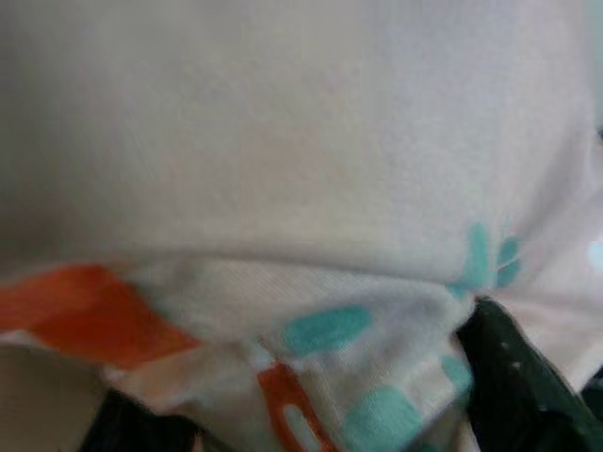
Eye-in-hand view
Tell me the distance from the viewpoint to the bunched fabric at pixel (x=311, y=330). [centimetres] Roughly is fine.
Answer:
Approximately 6 centimetres.
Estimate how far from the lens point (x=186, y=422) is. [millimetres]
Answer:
Maybe 67 millimetres.
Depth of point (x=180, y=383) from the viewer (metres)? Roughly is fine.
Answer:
Close to 0.06 metres.
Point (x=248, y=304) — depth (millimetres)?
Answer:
It's roughly 63 millimetres from the lens.
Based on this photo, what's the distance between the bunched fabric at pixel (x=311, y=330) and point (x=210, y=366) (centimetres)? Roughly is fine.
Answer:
About 2 centimetres, straight-line.
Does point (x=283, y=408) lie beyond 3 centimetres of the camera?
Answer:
yes
